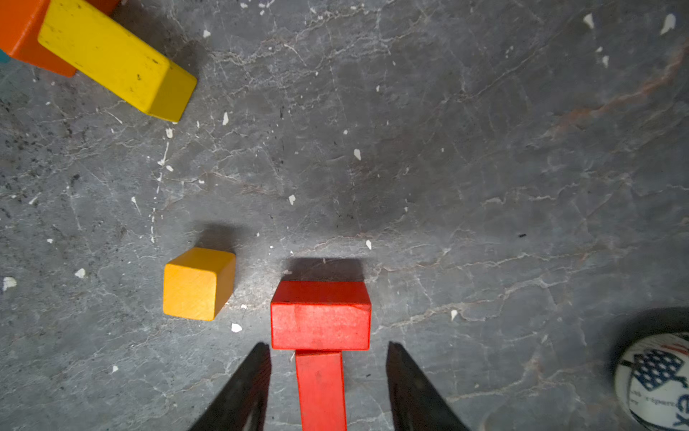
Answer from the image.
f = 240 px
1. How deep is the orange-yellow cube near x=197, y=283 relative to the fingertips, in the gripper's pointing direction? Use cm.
4.3 cm
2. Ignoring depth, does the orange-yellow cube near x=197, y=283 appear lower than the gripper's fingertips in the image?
No
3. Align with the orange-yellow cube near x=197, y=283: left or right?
Left
